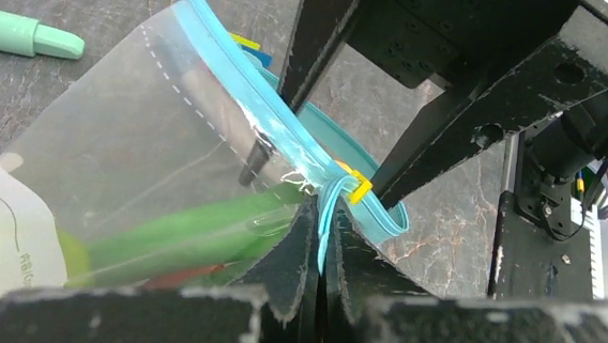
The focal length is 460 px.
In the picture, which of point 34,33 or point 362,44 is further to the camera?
point 34,33

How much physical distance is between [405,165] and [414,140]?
13 mm

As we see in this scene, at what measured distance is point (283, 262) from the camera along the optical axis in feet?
0.299

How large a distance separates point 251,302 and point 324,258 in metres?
0.063

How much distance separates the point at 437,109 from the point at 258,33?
38.8 centimetres

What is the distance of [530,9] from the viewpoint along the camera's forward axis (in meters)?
0.126

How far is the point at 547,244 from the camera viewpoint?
1.594 ft

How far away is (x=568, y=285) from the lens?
46.2cm

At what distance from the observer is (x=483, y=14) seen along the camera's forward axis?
0.452 feet

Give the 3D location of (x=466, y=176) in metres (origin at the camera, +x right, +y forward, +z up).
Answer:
(0.180, 0.504, -0.006)

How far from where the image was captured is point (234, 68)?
0.171m

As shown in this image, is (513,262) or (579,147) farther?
(579,147)

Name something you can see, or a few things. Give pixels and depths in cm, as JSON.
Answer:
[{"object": "teal zipper", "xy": [228, 72], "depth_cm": 17.2}, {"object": "yellow slider", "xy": [356, 184], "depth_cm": 15.9}]

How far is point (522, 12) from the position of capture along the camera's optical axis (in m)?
0.128

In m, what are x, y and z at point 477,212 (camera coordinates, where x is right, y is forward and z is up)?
(0.184, 0.482, -0.043)

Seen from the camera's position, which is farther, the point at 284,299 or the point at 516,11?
the point at 516,11

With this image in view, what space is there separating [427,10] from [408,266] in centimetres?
30.5

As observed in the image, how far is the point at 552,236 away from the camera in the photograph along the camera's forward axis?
48.9 centimetres
